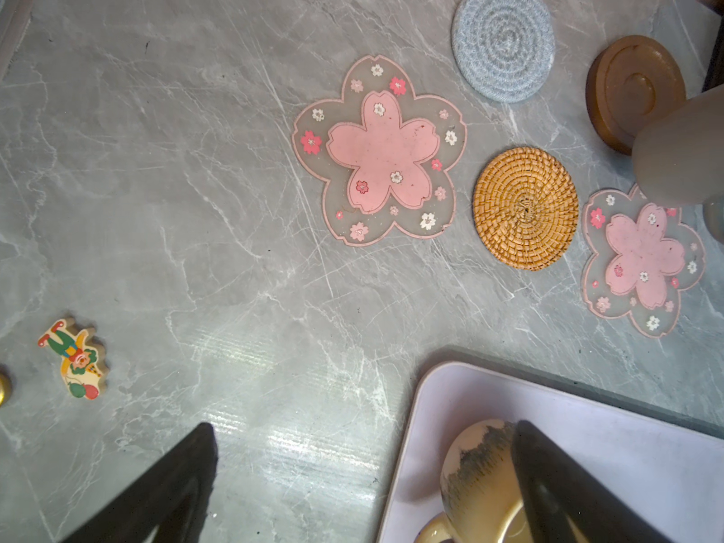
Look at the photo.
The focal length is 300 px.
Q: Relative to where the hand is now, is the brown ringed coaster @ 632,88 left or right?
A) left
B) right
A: B
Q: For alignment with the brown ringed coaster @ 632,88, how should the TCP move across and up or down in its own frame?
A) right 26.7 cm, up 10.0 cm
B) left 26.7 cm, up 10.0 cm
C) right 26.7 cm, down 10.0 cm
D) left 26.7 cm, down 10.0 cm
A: A
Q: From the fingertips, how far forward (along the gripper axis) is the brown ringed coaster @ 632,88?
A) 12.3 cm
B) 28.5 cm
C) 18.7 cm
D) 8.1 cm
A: B
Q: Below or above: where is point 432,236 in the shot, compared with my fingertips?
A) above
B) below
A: A
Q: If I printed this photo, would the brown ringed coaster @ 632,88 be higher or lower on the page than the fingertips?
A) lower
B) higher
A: B
